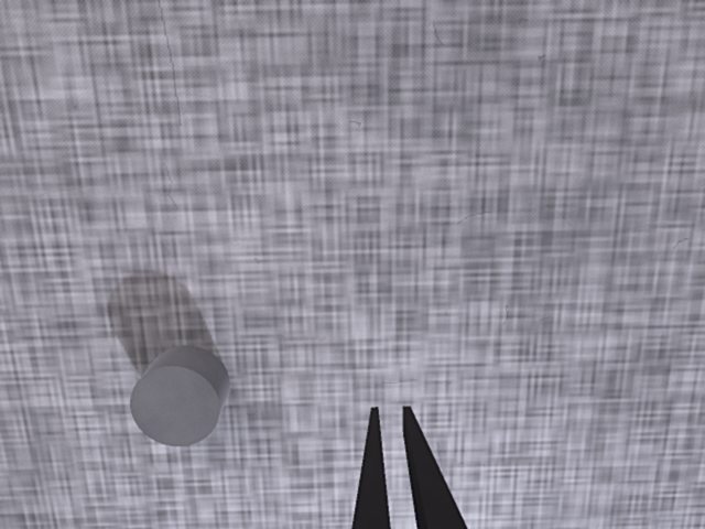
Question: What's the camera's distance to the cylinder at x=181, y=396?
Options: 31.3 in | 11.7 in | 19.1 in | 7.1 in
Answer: 11.7 in

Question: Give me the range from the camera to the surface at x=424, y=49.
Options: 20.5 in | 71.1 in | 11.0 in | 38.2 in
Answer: 11.0 in

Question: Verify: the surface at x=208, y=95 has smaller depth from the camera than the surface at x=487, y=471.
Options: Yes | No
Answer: Yes

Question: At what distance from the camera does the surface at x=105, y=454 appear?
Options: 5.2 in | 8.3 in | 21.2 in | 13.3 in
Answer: 13.3 in

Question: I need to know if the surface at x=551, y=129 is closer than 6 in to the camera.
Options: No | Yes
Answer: No

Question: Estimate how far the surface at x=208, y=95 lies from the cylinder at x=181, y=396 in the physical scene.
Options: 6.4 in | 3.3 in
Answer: 6.4 in

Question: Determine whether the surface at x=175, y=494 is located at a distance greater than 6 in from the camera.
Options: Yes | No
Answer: Yes

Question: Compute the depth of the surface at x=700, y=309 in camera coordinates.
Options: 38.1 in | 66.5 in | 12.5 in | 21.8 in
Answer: 12.5 in

